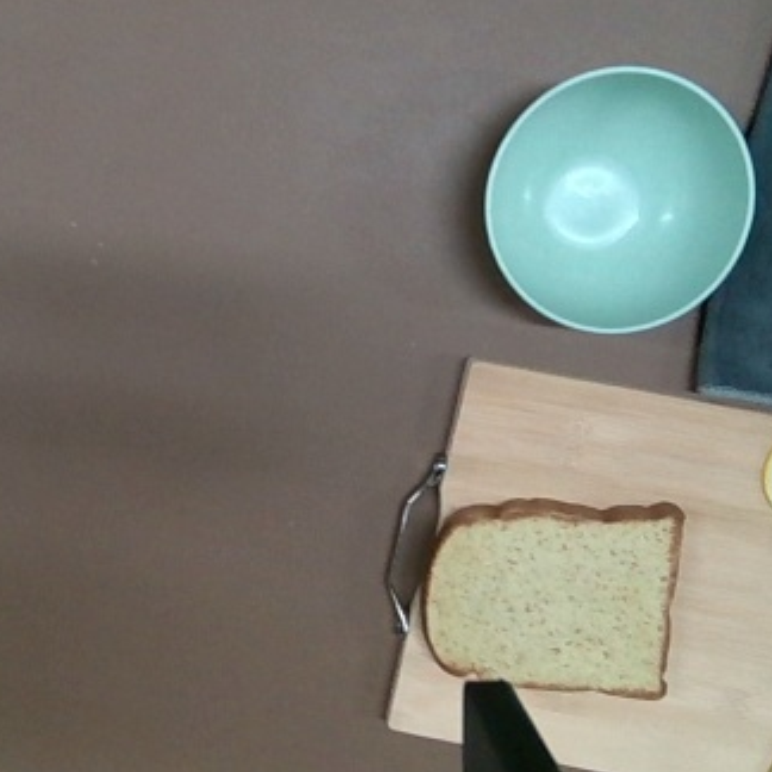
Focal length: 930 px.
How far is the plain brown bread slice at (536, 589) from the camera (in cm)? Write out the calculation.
Physical size ≈ 13.9 cm
Edges: (428, 579), (670, 602)
Size in pixels = √((670 − 428)² + (602 − 579)²) = 243 px
Depth = focal length × physical size / size in pixels = 930 × 13.9 / 243 = 53.2 cm
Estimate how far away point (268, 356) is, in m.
0.55
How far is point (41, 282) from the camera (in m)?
0.55
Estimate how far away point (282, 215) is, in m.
0.53
